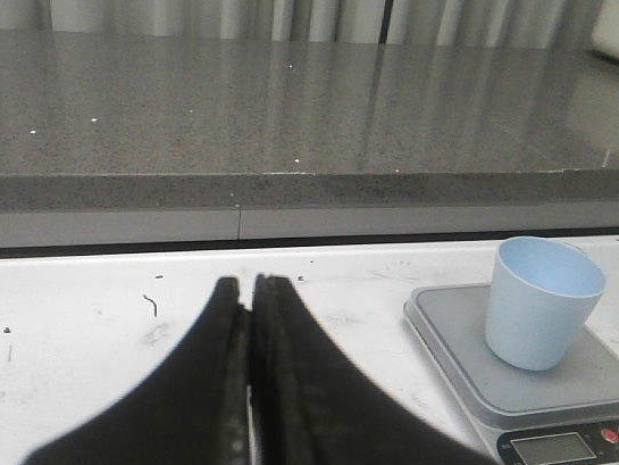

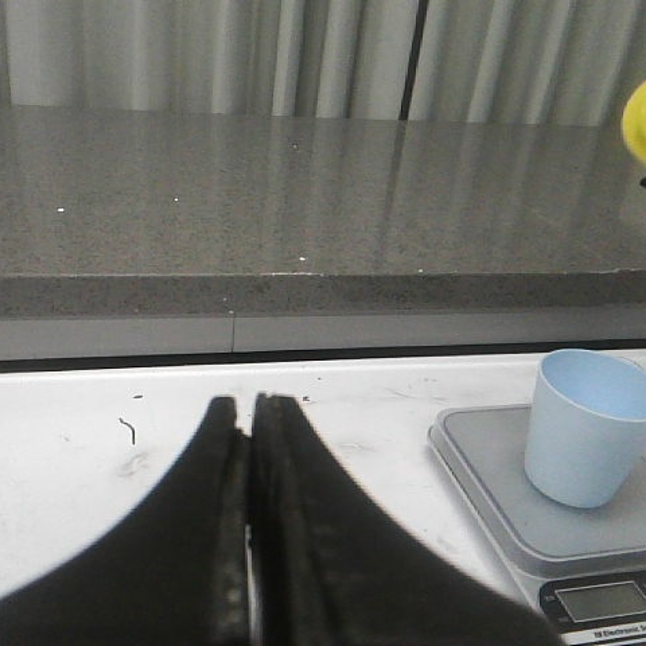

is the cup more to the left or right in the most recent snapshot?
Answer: right
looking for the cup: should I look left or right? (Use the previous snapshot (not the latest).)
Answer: right
